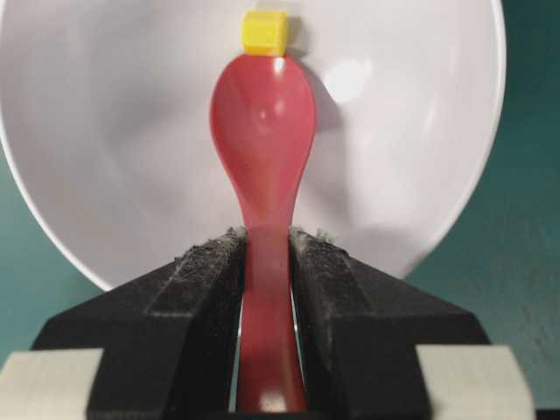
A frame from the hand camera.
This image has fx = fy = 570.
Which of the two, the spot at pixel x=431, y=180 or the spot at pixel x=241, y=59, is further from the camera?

The spot at pixel x=241, y=59

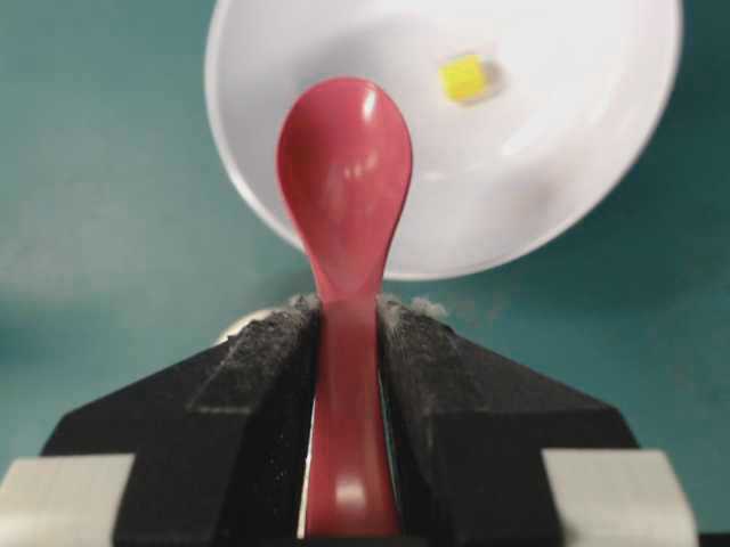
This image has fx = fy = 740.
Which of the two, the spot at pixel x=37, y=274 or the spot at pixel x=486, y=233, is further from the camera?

The spot at pixel x=37, y=274

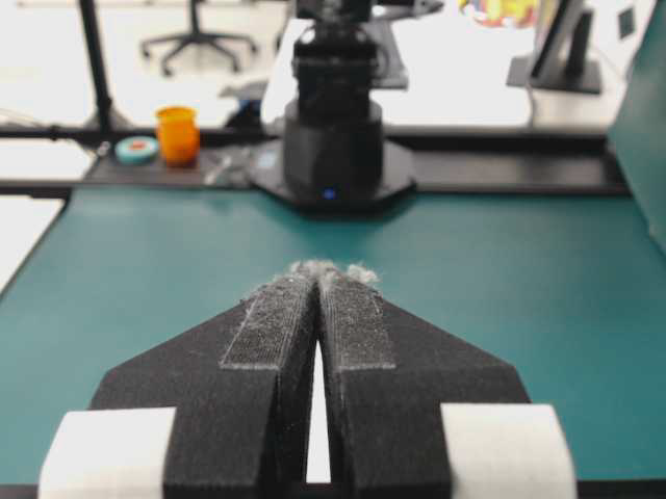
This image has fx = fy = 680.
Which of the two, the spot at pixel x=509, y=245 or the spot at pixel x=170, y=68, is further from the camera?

The spot at pixel x=170, y=68

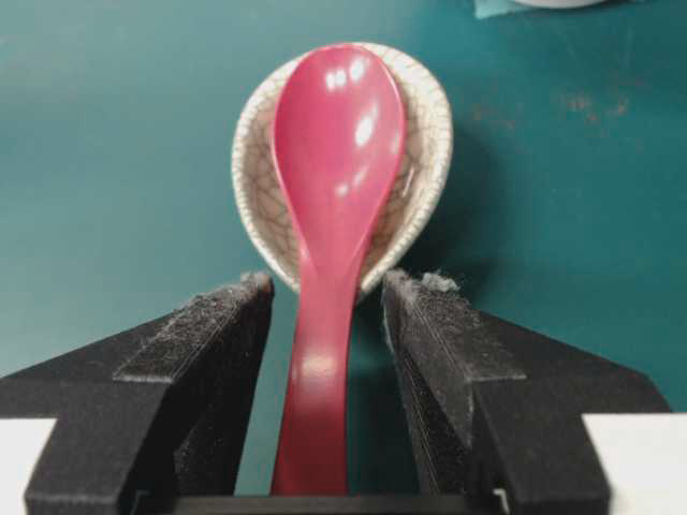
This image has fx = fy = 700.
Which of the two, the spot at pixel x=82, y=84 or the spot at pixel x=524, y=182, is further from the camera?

The spot at pixel x=82, y=84

